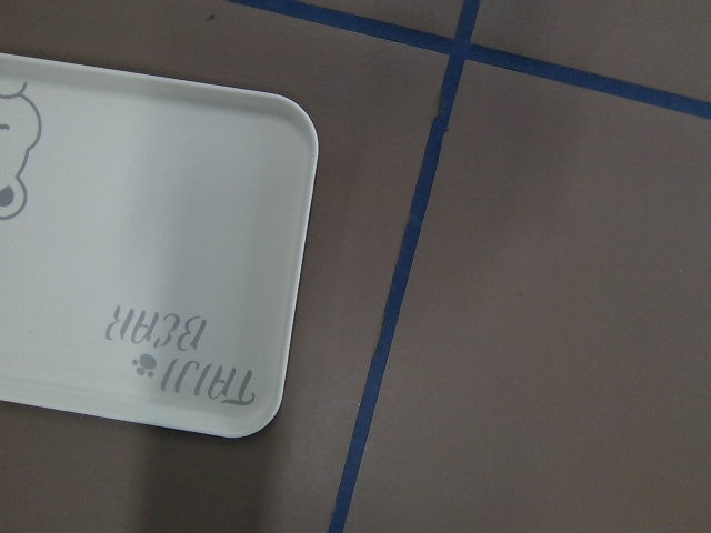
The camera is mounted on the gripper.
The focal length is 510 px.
[request] How far would I have to move to get from the point at <594, 34> to the point at <338, 401> in a straight line, in cm? Roughly is fine.
[reply] Looks like 29 centimeters.
[request] Is the camera more than 80 centimeters away from the point at <536, 482>?
[reply] no
[request] Kindly provide the distance between the point at <691, 275> and the point at <443, 176>. In cm, please. Roughly is fine.
[reply] ~18 centimeters
[request] Is the point at <594, 34> less than 62 centimeters from the camera?
[reply] yes
[request] What's the depth of the point at <272, 130> in this frame, in cm? Roughly is fine.
[reply] 33 centimeters.
[request] Camera-to-point at <691, 275> range, in cm? Roughly is fine.
[reply] 34 centimeters or so.
